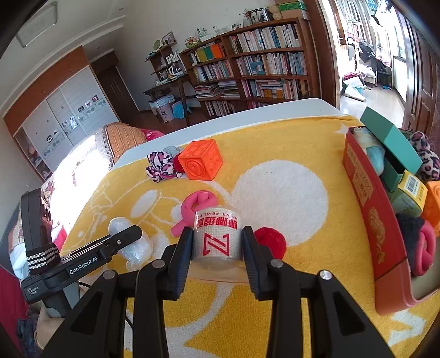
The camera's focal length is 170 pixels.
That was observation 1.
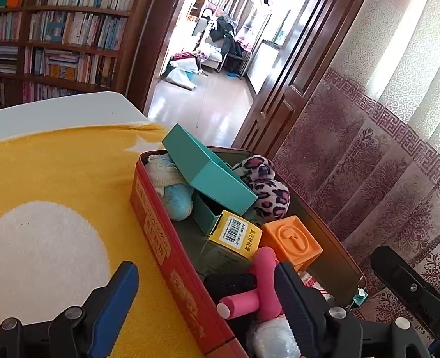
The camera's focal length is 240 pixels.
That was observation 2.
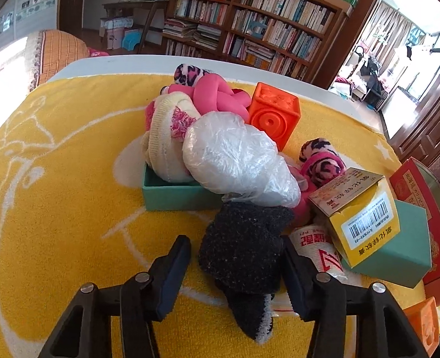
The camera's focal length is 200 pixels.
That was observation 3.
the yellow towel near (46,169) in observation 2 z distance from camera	25.2 centimeters
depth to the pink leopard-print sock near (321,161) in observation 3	15.8 centimeters
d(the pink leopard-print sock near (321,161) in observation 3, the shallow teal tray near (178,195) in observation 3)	12.3 centimeters
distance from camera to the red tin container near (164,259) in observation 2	20.1 centimeters
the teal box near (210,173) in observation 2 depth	20.4 centimeters
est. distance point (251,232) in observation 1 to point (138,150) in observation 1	59.4 centimeters
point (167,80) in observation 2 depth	284.1 centimeters
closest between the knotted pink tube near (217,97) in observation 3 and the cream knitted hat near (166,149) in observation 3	The cream knitted hat
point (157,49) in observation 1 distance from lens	196.9 centimeters
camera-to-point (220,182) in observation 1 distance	28.0 centimeters
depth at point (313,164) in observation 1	23.7 centimeters
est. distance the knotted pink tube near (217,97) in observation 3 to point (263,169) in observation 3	7.4 centimeters
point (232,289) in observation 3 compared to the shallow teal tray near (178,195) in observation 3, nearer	Point (232,289) in observation 3
